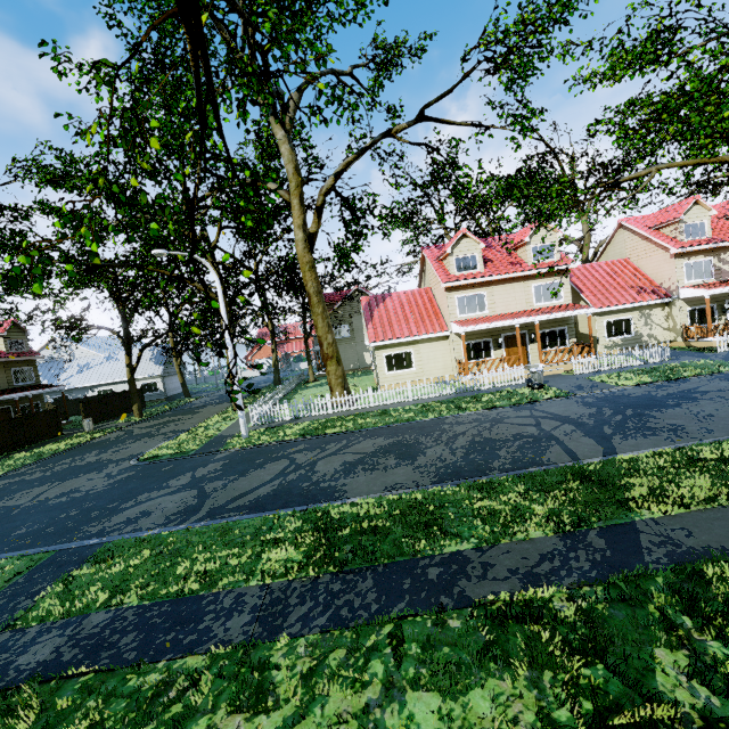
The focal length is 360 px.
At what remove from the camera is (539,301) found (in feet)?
77.1

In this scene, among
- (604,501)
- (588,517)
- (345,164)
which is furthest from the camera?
(345,164)

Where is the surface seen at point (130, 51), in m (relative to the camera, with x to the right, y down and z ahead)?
(-12.09, -16.15, 18.83)

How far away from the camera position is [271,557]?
6.90m

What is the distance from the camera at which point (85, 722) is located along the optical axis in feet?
12.7

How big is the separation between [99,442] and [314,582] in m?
22.6

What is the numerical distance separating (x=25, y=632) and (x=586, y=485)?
1046 centimetres

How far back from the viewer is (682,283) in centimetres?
2377

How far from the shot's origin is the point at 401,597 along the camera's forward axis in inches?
208

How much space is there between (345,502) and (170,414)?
27.2 metres

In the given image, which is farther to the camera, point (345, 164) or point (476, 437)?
point (345, 164)

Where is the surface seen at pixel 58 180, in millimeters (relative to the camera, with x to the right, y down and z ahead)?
(-16545, -9952, 19719)

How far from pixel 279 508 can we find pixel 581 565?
6.61m

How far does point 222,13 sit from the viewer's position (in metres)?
20.6

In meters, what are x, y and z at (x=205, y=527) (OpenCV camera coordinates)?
(-3.78, 3.89, 8.66)

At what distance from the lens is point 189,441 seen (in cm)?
1839

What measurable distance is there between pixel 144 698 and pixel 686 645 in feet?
19.7

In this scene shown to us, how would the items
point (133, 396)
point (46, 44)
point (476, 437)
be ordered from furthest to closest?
point (133, 396), point (46, 44), point (476, 437)

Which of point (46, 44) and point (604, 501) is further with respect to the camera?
point (46, 44)

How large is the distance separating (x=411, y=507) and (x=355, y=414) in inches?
422

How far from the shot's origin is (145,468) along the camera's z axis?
48.4ft

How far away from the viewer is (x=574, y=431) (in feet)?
38.0
